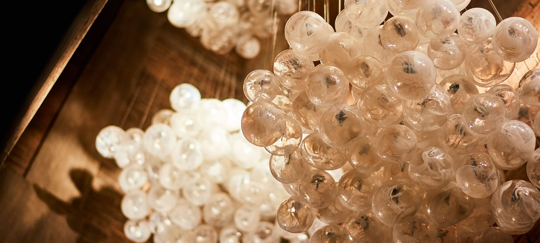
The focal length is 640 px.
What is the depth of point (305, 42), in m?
1.402
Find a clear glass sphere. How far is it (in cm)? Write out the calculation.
Pixel: (411, 75)
Edge pixels: (395, 94), (427, 56)
Size in pixels = sqrt((427 - 395)**2 + (94 - 56)**2) = 50 px
Physical size ~ 10.0 cm
Depth = focal length * physical size / size in pixels = 640 * 10.0 / 50 = 128.0 cm
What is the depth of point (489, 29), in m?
1.380
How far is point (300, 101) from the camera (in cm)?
143.5
